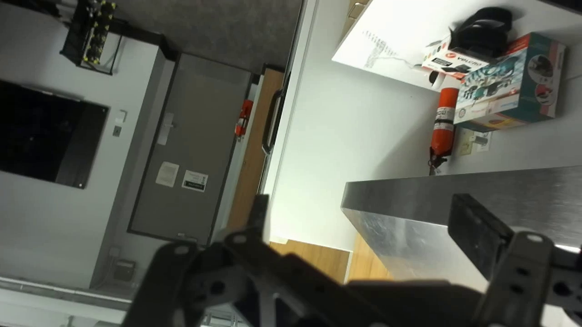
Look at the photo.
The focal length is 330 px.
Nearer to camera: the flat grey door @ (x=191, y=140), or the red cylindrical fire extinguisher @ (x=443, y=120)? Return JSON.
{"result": "red cylindrical fire extinguisher"}
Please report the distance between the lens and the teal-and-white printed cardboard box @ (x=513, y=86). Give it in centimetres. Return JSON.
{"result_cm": 105.1}
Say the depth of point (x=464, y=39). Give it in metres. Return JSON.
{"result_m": 1.076}
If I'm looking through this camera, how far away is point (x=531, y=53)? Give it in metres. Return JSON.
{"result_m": 1.036}
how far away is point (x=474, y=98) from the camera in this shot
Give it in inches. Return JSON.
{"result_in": 48.0}
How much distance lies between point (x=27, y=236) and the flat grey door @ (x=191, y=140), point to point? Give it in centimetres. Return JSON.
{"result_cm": 182.0}
